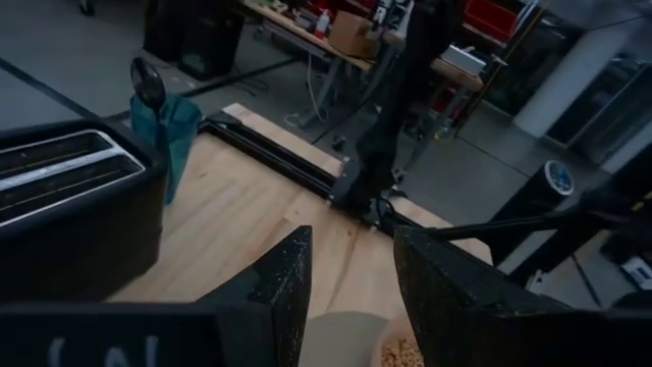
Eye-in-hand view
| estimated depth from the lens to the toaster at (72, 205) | 272mm |
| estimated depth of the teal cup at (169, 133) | 473mm |
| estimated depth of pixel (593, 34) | 4587mm |
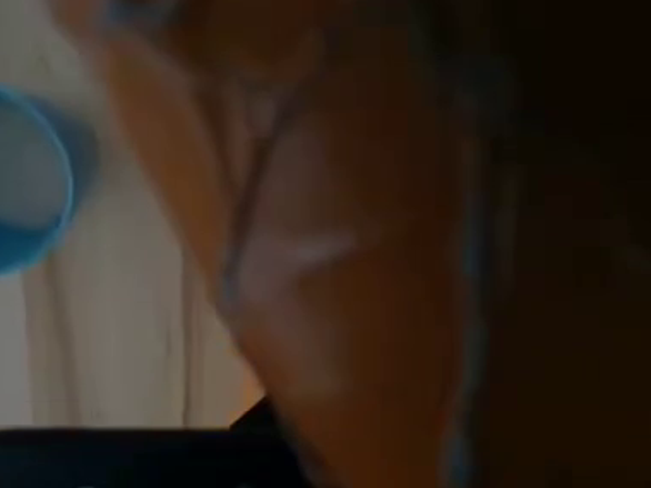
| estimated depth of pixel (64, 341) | 344mm |
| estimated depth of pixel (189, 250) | 345mm |
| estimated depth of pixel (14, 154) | 287mm |
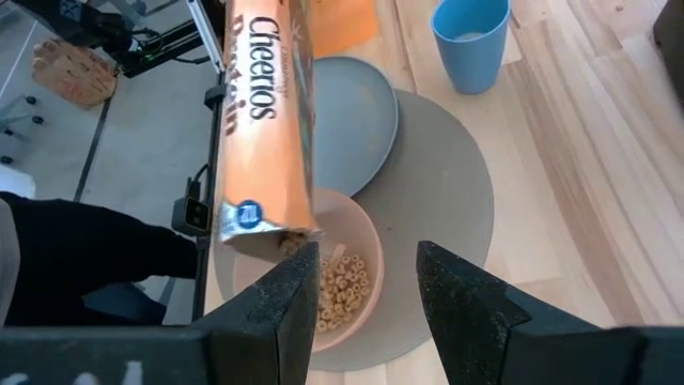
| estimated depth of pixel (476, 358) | 70mm |
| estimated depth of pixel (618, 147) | 354mm |
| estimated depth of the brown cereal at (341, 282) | 387mm |
